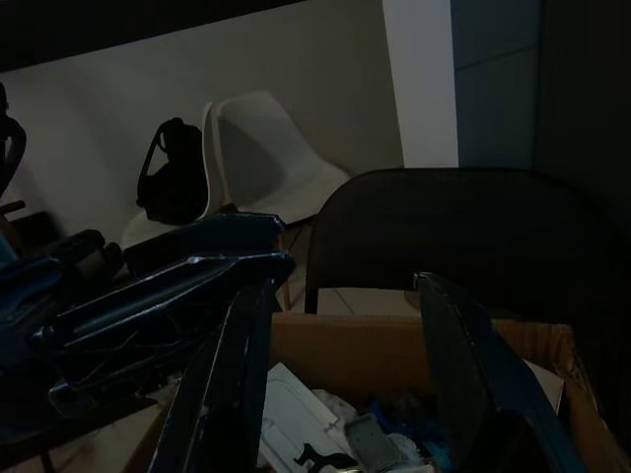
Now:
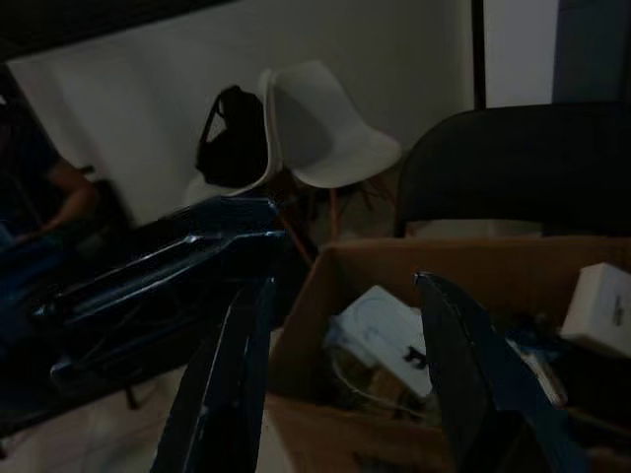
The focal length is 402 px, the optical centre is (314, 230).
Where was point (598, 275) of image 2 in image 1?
hidden
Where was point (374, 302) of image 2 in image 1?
[275, 383]
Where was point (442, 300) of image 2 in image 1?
on the gripper
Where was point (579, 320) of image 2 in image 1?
hidden
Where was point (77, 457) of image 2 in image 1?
out of view
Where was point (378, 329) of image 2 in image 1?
[274, 420]
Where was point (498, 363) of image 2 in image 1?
on the gripper
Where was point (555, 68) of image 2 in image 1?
[461, 130]
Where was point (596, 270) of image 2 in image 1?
hidden
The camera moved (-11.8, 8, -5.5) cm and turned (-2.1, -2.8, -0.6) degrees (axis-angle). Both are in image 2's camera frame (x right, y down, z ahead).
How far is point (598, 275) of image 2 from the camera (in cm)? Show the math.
Same point in image 1: hidden, so can't triangulate
Estimated depth ≈ 47.5 cm
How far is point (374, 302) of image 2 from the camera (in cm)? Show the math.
Same point in image 1: (275, 383)
Lens distortion: small
Without the rotation = (275, 383) rotated by (2.1, 2.8, 0.6) degrees = (294, 366)
Parallax in x = 294 - 374 = -80 px
Pixels from centre = 294 - 314 = -20 px
Depth = (focal length × move right - pixels from centre × move ahead) / parallax = (402 × (-11.8) - (-20) × (-5.5)) / (-80) = (-4743.6 - 110) / (-80) = -4853.6 / (-80) = 60.7 cm
